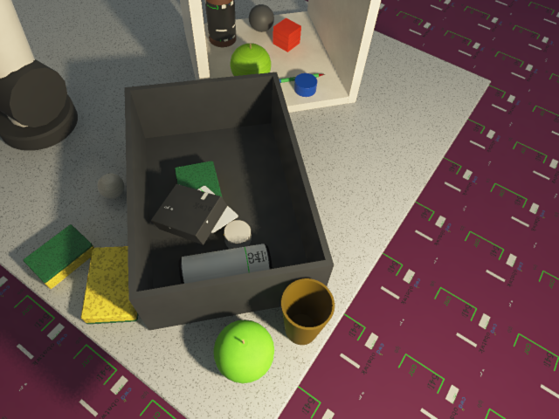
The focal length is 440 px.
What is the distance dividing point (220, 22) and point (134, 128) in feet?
1.124

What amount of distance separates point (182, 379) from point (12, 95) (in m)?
0.516

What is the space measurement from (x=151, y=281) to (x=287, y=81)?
492mm

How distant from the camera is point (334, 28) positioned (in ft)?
2.937

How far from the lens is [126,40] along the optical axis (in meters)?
0.987

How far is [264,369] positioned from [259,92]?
1.559 ft

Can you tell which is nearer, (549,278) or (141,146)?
(141,146)

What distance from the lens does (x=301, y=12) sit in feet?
3.419

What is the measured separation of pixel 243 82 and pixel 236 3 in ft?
1.400

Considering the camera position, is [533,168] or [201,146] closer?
[201,146]

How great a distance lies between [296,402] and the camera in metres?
1.177

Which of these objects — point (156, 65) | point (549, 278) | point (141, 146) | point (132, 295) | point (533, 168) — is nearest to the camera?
point (132, 295)

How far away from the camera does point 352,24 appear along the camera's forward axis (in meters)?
0.807

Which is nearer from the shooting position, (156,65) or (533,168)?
(156,65)

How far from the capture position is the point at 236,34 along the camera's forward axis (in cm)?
98.7

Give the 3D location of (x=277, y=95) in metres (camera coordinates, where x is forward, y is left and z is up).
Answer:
(0.750, 0.004, 0.195)

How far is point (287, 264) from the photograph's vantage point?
699 mm

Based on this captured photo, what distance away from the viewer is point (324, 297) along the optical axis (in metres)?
0.586

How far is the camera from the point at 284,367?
0.615m

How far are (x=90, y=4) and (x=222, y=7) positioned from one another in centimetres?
38.9

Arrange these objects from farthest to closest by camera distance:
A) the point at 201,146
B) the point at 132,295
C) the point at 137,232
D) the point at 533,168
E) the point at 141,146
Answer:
the point at 533,168 > the point at 201,146 > the point at 141,146 > the point at 137,232 > the point at 132,295

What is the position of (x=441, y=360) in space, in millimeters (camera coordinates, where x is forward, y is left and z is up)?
(1253, -462, -432)

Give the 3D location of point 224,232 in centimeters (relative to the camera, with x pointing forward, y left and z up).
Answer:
(69.4, 8.8, -3.7)
